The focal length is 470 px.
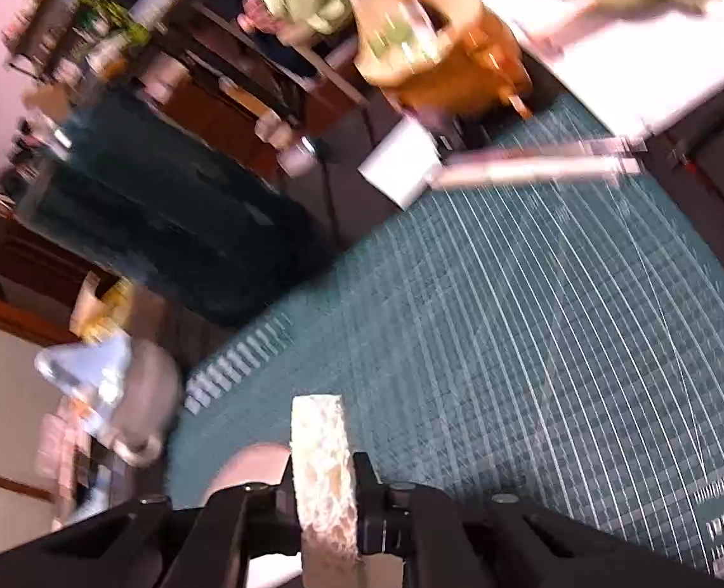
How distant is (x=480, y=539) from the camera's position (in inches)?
3.10

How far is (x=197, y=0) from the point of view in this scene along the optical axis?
156.9cm

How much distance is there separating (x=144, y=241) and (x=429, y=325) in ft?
0.770

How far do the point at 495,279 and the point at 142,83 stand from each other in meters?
2.072

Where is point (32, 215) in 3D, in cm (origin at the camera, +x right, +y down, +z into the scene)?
(-25.7, -7.1, 30.5)

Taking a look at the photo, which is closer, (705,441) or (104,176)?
(705,441)

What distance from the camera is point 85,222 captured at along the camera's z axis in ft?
1.063

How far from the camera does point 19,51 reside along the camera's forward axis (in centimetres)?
158.9

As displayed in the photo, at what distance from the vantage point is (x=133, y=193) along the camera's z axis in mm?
272

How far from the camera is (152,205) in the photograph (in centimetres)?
28.3

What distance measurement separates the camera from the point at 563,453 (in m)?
0.187

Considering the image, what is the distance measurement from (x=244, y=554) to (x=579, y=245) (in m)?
0.220

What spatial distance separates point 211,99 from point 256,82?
267 millimetres

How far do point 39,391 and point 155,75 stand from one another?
1.448 metres

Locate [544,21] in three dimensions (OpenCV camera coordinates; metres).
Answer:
(0.137, -0.206, 0.290)

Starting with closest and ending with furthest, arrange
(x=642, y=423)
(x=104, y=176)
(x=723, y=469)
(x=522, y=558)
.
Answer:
(x=522, y=558) < (x=723, y=469) < (x=642, y=423) < (x=104, y=176)

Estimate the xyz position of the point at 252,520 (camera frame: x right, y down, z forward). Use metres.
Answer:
(-0.022, 0.046, 0.088)

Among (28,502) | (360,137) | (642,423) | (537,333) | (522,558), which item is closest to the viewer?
(522,558)

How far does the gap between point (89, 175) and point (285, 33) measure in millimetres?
982

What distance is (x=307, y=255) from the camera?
0.403 metres

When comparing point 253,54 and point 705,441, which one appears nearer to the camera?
point 705,441

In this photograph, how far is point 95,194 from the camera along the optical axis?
1.006ft

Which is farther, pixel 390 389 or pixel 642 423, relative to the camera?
pixel 390 389
